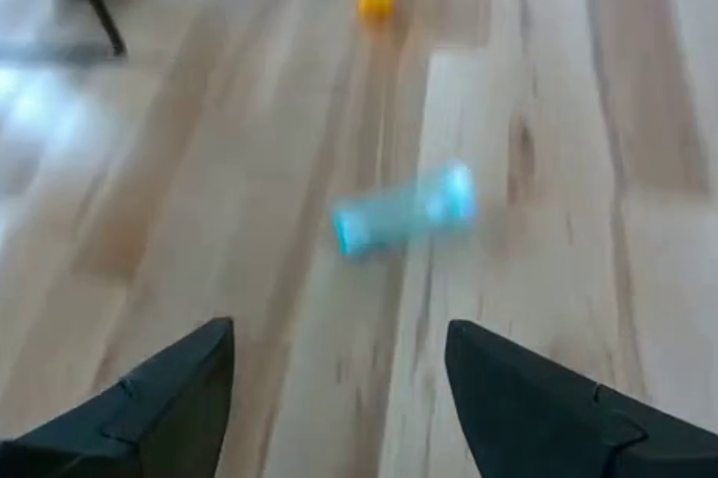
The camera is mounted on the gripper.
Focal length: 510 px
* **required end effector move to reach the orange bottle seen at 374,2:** right 1.3 in, up 3.8 in, forward 10.0 in
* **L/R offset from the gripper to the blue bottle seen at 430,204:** right 1.8 in
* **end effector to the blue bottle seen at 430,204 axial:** 4.9 in
